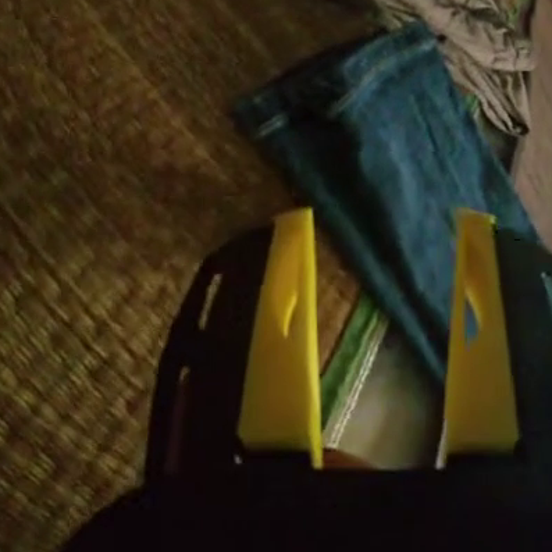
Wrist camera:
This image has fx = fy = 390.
> the depth at the surface at (513, 60)?
1. 0.436 meters
2. 1.761 meters
3. 0.876 meters
4. 0.217 meters
1
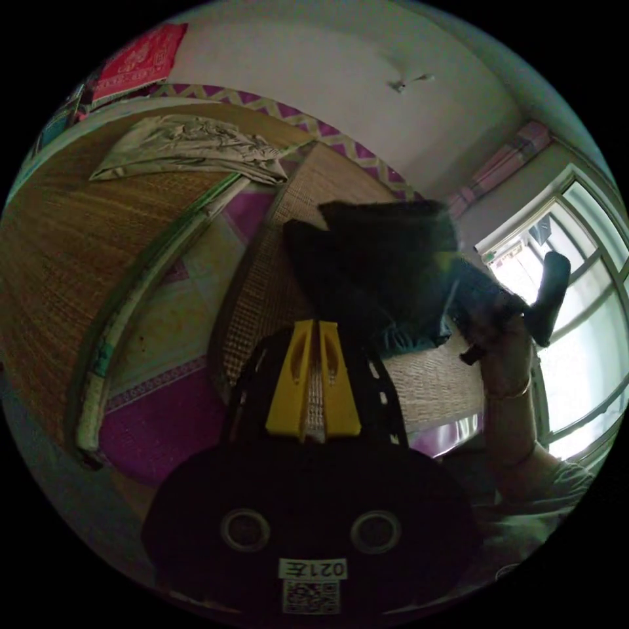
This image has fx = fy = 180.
> the depth at the surface at (439, 446)?
1. 0.225 meters
2. 0.662 meters
3. 0.386 meters
4. 0.131 meters
3
